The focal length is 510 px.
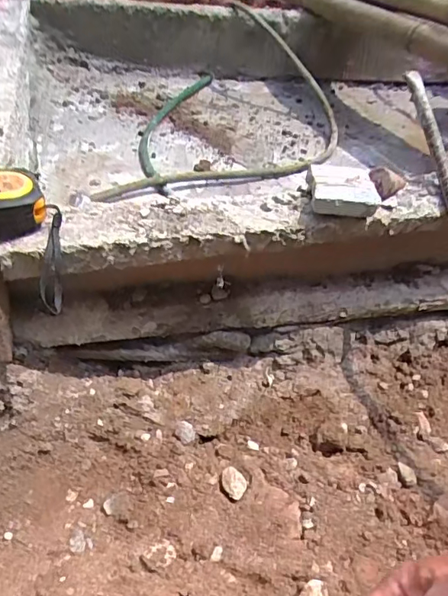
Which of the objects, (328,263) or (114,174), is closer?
(328,263)

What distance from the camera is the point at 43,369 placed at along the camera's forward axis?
0.664m

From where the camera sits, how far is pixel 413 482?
2.286 feet

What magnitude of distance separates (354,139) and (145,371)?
3.248ft

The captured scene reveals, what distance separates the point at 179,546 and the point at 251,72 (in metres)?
1.240

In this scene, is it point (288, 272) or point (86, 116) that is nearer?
point (288, 272)

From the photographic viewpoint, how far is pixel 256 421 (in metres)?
0.729

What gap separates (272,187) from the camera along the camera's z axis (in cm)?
119.1

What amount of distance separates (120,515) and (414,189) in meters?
0.581

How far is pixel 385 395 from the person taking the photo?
790mm

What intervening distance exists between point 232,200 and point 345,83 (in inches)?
41.37

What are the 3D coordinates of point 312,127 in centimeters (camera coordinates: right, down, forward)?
(24.0, -46.3, 141.1)

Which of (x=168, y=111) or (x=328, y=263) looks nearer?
(x=328, y=263)

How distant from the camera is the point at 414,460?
723 mm

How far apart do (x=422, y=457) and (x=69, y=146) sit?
0.953 metres

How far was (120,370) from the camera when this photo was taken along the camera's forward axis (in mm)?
743

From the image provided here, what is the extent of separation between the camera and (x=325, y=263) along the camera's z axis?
2.467ft

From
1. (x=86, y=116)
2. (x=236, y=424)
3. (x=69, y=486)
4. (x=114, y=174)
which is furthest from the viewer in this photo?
(x=86, y=116)

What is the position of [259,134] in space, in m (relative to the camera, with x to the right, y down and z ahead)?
(0.092, -0.429, 1.361)

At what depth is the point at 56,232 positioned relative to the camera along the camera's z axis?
0.567 m

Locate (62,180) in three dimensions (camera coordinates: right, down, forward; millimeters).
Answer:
(-330, -242, 1058)

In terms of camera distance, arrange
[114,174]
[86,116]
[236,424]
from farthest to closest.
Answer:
[86,116]
[114,174]
[236,424]

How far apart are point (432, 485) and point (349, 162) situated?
0.905m
